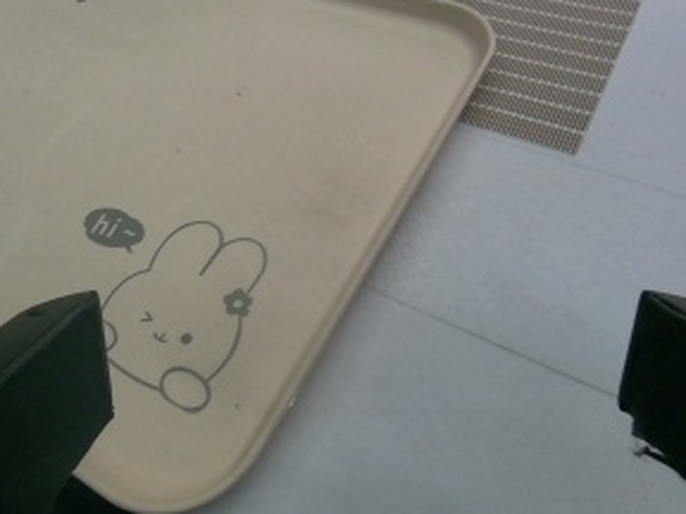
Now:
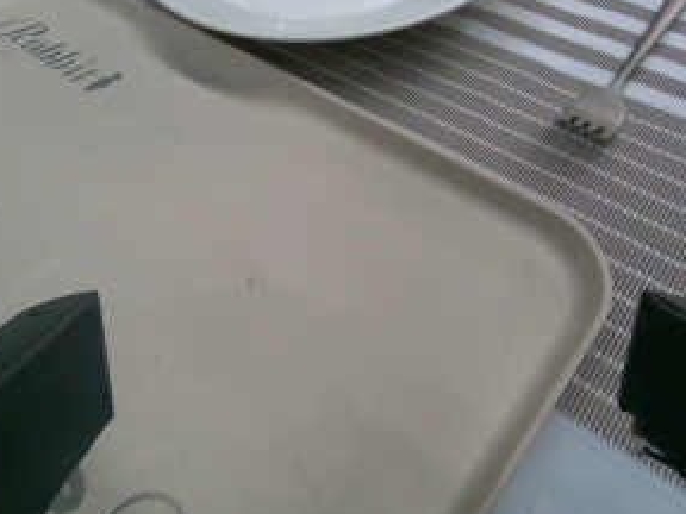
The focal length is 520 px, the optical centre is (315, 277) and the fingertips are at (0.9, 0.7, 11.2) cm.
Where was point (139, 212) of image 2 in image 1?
[143, 68]
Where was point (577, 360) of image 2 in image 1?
[469, 92]
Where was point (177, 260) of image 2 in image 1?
[180, 90]
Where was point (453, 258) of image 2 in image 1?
[384, 53]
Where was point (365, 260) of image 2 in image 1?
[321, 66]
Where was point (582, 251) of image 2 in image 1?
[475, 26]
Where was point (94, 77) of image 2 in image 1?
out of view
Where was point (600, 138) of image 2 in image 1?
out of view
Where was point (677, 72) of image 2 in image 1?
out of view
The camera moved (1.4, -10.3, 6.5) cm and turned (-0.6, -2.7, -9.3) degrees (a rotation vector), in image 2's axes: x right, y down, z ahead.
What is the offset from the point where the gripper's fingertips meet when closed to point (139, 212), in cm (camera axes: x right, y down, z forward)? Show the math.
Same point in image 1: (143, 68)
Lens distortion: small
Corrected for the turn = (143, 68) rotated by (0.6, 2.7, 9.3) degrees = (205, 41)
Shift in y = 41 − 212 = -171 px
Pixels from centre = 41 − 277 = -236 px
Depth = (focal length × move down − pixels from centre × move ahead) ÷ shift = (520 × (-10.3) − (-236) × 6.5) ÷ (-171) = (-5356 − (-1534)) ÷ (-171) = -3822 ÷ (-171) = 22.4 cm
Right of the camera = (x − centre x) × depth ÷ focal length = (139 − 315) × 22.4 ÷ 520 = -7.6 cm
Down from the camera = (y − centre y) × depth ÷ focal length = (212 − 277) × 22.4 ÷ 520 = -2.8 cm
Offset = (right, down, depth) − fingertips = (-7.6, -2.8, 22.4) − (0.9, 0.7, 11.2) = (-8.5, -3.5, 11.2) cm
Is that point where the fingertips would close? no
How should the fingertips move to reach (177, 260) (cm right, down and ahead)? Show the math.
Same point in image 1: (180, 90)
Lens distortion: small
Corrected for the turn = (180, 90) rotated by (0.6, 2.7, 9.3) degrees = (237, 68)
Shift in y = 68 − 260 = -192 px
Pixels from centre = 68 − 277 = -209 px
Depth = (focal length × move down − pixels from centre × move ahead) ÷ shift = (520 × (-10.3) − (-209) × 6.5) ÷ (-192) = (-5356 − (-1358.5)) ÷ (-192) = -3997.5 ÷ (-192) = 20.8 cm
Right of the camera = (x − centre x) × depth ÷ focal length = (177 − 315) × 20.8 ÷ 520 = -5.5 cm
Down from the camera = (y − centre y) × depth ÷ focal length = (260 − 277) × 20.8 ÷ 520 = -0.7 cm
Offset = (right, down, depth) − fingertips = (-5.5, -0.7, 20.8) − (0.9, 0.7, 11.2) = (-6.4, -1.4, 9.6) cm
Is that point where the fingertips would close? no
